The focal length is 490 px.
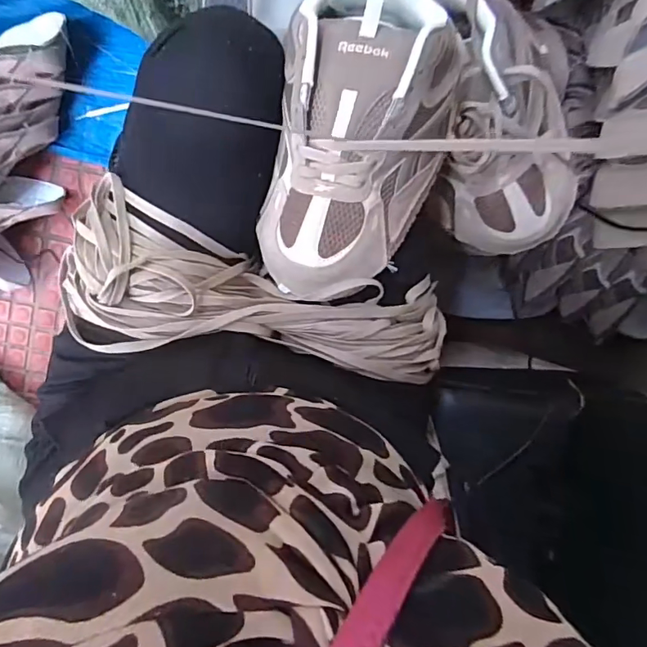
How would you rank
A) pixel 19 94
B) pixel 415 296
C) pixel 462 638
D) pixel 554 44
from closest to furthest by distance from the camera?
pixel 462 638 → pixel 415 296 → pixel 554 44 → pixel 19 94

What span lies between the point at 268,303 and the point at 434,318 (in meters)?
0.15

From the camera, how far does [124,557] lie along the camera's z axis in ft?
0.49

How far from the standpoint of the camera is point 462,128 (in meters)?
0.42

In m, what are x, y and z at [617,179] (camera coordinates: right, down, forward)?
(0.256, -0.131, 0.478)

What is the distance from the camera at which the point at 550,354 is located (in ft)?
2.59

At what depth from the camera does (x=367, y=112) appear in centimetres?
33.8

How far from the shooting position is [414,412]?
42.2 centimetres

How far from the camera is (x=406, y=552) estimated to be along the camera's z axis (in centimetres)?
19.0

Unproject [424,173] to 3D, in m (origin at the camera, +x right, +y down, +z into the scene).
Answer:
(0.073, -0.115, 0.381)

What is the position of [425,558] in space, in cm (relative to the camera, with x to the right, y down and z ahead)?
(3.4, 8.4, 18.9)

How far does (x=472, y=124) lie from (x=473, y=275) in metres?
0.46

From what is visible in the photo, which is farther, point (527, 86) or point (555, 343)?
point (555, 343)

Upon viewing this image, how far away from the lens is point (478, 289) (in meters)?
0.85

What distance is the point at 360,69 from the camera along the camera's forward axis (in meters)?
0.33

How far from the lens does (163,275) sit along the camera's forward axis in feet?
1.11

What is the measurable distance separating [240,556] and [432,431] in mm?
410

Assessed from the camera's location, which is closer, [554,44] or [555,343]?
[554,44]

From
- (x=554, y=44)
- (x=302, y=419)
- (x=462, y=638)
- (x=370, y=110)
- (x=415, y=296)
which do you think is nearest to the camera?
(x=462, y=638)

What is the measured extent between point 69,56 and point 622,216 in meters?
0.76

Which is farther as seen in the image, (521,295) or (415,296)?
(521,295)

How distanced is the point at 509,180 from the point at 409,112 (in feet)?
0.53

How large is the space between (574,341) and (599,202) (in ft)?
1.03
